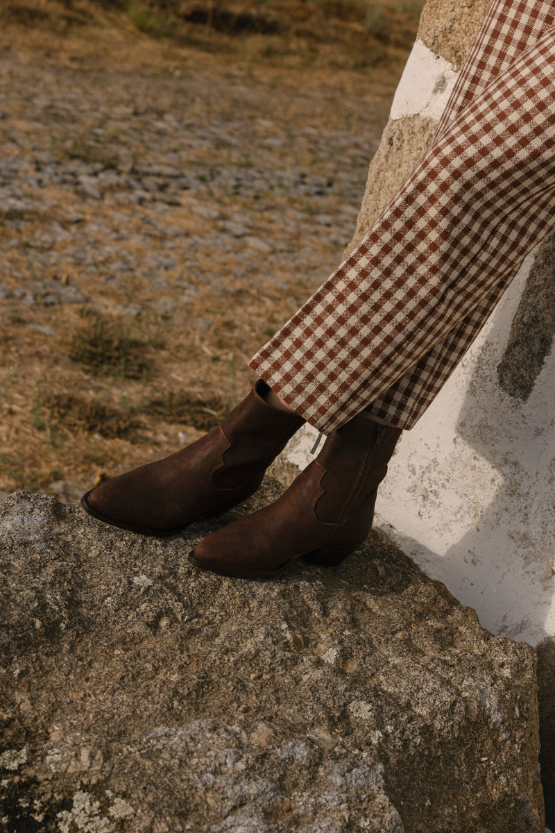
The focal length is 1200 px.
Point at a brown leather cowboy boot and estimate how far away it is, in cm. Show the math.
Pixel: (197, 472)
Edge pixels: (105, 522), (302, 417)
Size in the image = √((302 - 105)² + (522 - 417)²) = 223 px
Real size ≈ 27.8 cm
Distance = focal length × real size / size in the image = 1200 × 27.8 / 223 = 149.6 cm
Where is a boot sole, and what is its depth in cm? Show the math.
Pixel: (267, 574)
Edge pixels: (194, 566), (357, 549)
Size in the image = √((357 - 194)² + (566 - 549)²) = 164 px
Real size ≈ 20.9 cm
Distance = focal length × real size / size in the image = 1200 × 20.9 / 164 = 152.9 cm
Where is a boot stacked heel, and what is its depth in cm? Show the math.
Pixel: (329, 555)
Edge pixels: (304, 559), (357, 549)
Size in the image = √((357 - 304)² + (559 - 549)²) = 54 px
Real size ≈ 6.9 cm
Distance = focal length × real size / size in the image = 1200 × 6.9 / 54 = 153.3 cm
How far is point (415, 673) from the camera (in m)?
1.382
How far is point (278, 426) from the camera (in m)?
1.485
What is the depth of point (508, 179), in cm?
132.8
